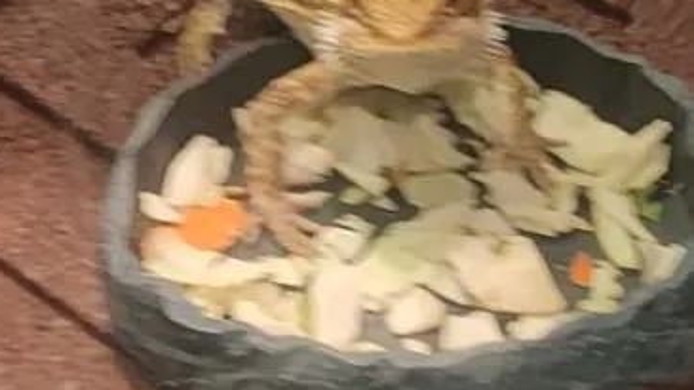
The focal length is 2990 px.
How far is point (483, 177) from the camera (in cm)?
92.4
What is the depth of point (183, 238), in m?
0.902
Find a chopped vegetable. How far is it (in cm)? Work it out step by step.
Position in the image: (506, 274)
Edge pixels: (451, 250), (565, 303)
Size in the image = sqrt((565 - 451)^2 + (303 - 250)^2) = 126 px
Actual size: about 3.7 cm
Distance from the camera = focal length * actual size / size in the image = 2990 * 3.7 / 126 = 87.8 cm
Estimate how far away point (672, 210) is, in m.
0.914
